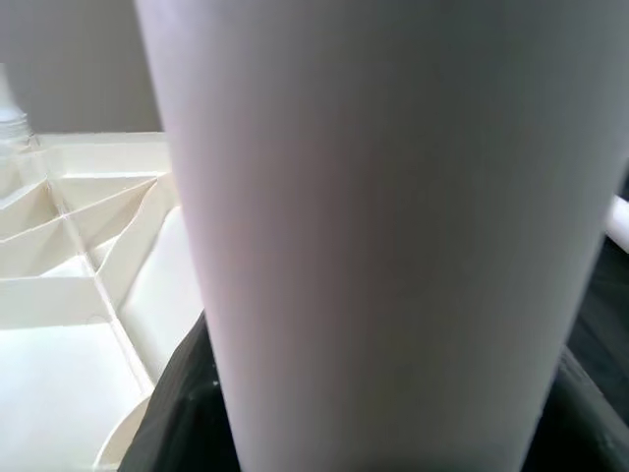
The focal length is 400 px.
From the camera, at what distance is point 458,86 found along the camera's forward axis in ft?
0.135

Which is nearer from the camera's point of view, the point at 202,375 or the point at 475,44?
the point at 475,44

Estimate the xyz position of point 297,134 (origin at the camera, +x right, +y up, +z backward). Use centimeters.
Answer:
(-0.2, 1.1, -4.4)

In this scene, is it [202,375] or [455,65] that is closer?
[455,65]

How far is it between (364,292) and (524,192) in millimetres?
22

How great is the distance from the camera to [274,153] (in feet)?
0.149

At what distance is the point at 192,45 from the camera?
0.144 feet

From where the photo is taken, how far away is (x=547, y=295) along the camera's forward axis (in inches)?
2.12

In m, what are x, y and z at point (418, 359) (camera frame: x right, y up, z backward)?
(0.014, -0.017, -0.054)

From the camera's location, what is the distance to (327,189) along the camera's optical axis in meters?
0.046

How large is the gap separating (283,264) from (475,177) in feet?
0.082

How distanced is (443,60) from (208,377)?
0.180 ft

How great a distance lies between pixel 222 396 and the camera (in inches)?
2.46

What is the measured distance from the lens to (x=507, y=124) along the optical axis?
1.69 inches

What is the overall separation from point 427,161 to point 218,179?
25mm

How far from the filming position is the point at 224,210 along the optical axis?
5.1 cm

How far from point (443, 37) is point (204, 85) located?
0.026 metres

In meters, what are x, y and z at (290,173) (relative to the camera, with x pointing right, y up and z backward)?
(-0.003, 0.007, -0.046)

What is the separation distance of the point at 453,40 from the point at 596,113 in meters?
0.020

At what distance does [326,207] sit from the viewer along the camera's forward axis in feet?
0.153
